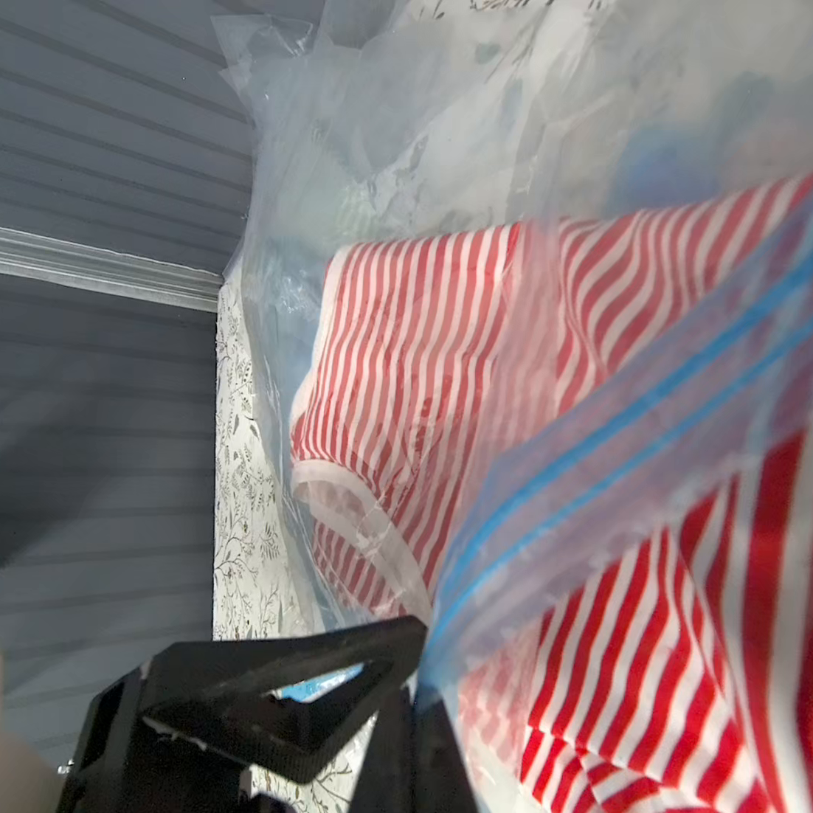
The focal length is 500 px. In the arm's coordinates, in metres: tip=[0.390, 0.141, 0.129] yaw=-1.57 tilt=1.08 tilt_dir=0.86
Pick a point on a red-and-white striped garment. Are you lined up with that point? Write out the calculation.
Red-and-white striped garment: at (699, 754)
Spot straight below the gripper: (690, 644)
Error right in the image ≈ -0.001 m
Error up in the image ≈ -0.030 m
Image right, in the arm's axes = (cos(yaw), sin(yaw)) = (cos(-1.57), sin(-1.57)) = (0.001, -1.000)
Image up, in the arm's axes = (-sin(yaw), cos(yaw)) = (1.000, 0.001)
Move = error right × image right + error up × image up = -0.001 × (0.001, -1.000) + (-0.030) × (1.000, 0.001) = (-0.030, 0.001) m
Target = tip + move = (0.390, 0.141) + (-0.030, 0.001) = (0.360, 0.142) m
Length of the move = √((-0.030)² + 0.001²) = 0.030 m
Lined up (within 0.02 m)? 0.030 ≥ 0.02, so no
